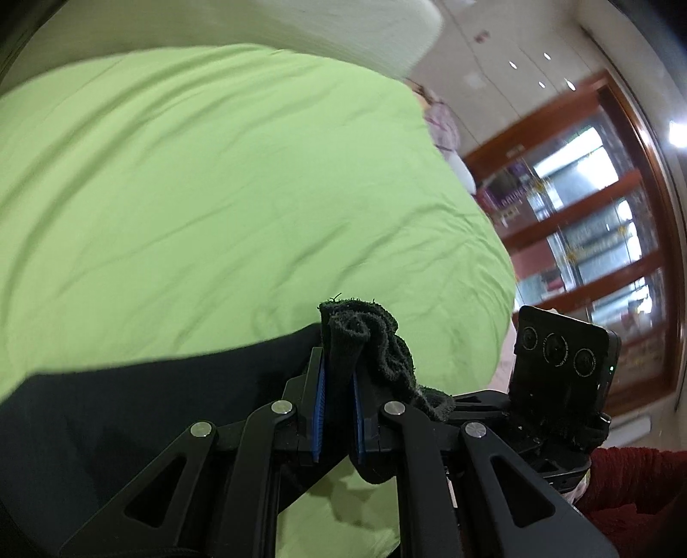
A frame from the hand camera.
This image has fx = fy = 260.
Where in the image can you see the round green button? not in the image
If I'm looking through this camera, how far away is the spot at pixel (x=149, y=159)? 0.182 m
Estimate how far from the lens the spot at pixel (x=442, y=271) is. 0.407 m
